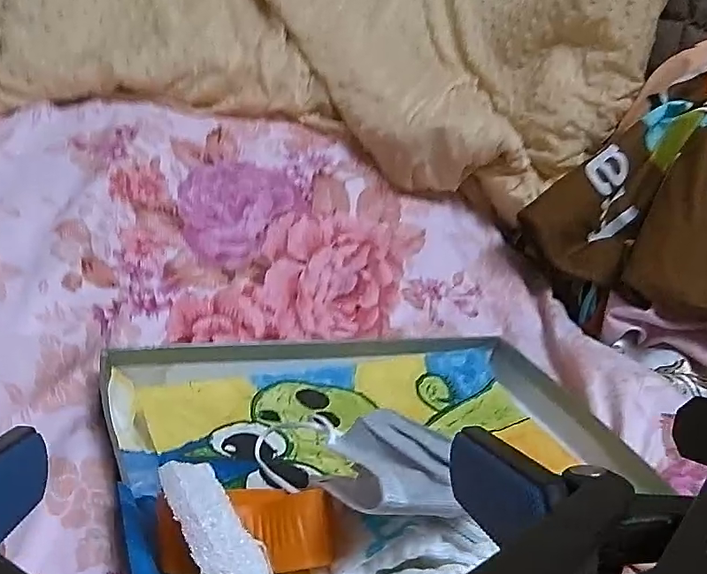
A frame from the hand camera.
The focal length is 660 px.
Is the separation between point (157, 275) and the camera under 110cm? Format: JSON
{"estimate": true}
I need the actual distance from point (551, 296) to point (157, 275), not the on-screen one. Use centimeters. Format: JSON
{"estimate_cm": 40.7}
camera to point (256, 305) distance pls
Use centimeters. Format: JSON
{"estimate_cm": 55.3}
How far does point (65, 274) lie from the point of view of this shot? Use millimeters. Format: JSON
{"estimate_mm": 453}
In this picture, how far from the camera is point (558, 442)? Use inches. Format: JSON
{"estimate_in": 19.8}
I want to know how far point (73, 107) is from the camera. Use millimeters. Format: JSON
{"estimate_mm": 587}
